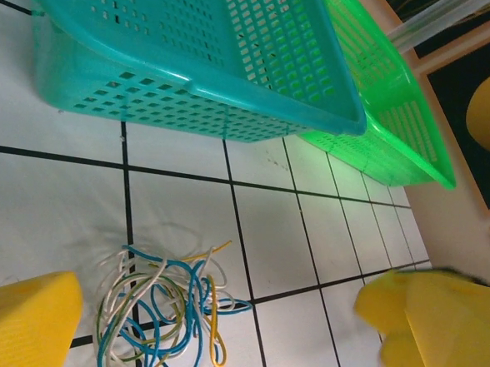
> If this photo were printed across a two-page spread, which page would the green basket at 401,151 be on, left or right?
Right.
> If arms enter from the left and right edges of the photo and the nearer arm always does the grasp, should the right arm take the green basket at 401,151?
Yes.
